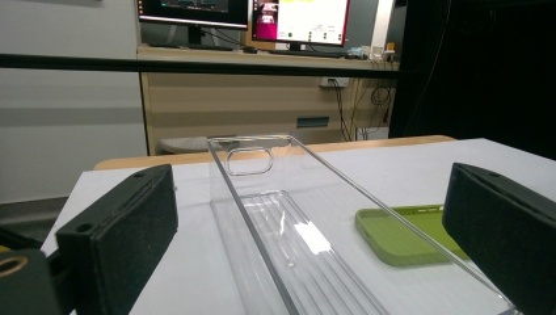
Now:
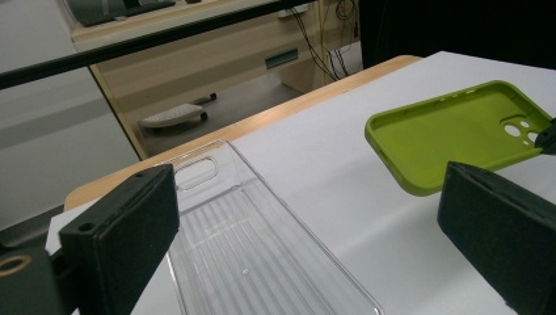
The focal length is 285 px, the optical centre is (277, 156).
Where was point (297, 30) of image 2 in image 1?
[333, 101]
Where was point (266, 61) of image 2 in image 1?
[298, 120]
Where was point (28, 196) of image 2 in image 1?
[30, 178]
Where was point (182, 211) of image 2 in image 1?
[222, 198]
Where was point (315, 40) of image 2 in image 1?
[347, 114]
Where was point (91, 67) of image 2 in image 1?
[142, 77]
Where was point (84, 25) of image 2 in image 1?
[150, 45]
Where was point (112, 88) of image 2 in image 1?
[152, 102]
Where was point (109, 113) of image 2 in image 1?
[141, 123]
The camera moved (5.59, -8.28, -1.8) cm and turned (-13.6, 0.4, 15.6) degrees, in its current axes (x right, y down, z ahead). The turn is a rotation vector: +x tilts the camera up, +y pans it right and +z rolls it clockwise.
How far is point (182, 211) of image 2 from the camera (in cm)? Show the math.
Same point in image 1: (222, 198)
Lens distortion: small
With the camera's turn undone = (222, 198) rotated by (13.6, -0.4, -15.6) degrees = (225, 144)
Parallax in y = 144 - 211 = -67 px
Pixels from centre = 144 - 156 = -12 px
Depth = (focal length * move down - pixels from centre * move ahead) / parallax = (285 * (-8.28) - (-12) * (-1.8)) / (-67) = (-2359.8 - 21.6) / (-67) = -2381.4 / (-67) = 35.5 cm
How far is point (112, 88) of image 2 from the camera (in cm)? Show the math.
Same point in image 1: (152, 102)
Lens distortion: small
With the camera's turn undone = (152, 102) rotated by (13.6, -0.4, -15.6) degrees = (122, 68)
Parallax in y = 68 - 88 = -20 px
Pixels from centre = 68 - 156 = -88 px
Depth = (focal length * move down - pixels from centre * move ahead) / parallax = (285 * (-8.28) - (-88) * (-1.8)) / (-20) = (-2359.8 - 158.4) / (-20) = -2518.2 / (-20) = 125.9 cm
